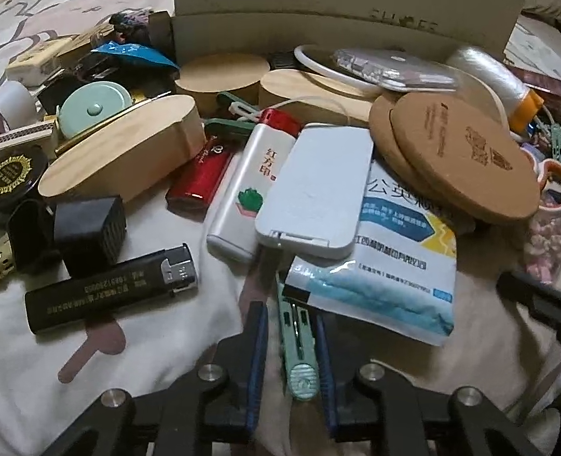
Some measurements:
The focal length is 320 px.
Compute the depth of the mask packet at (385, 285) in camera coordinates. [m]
0.113
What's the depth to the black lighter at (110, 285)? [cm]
11.3
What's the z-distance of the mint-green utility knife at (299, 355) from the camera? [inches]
4.1
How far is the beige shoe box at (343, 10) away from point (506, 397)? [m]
0.275
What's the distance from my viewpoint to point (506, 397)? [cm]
11.1
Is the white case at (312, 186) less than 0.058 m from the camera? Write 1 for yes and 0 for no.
0
